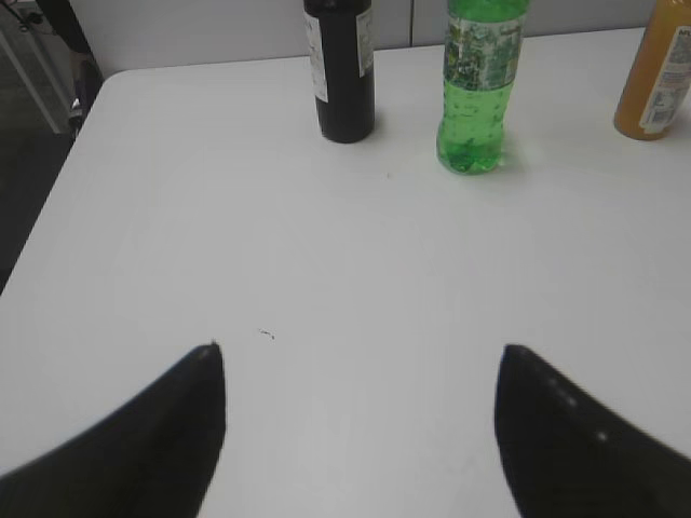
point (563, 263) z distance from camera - 408 millimeters.
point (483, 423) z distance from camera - 326 millimeters.
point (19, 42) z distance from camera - 1365 millimeters.
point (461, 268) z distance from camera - 407 millimeters.
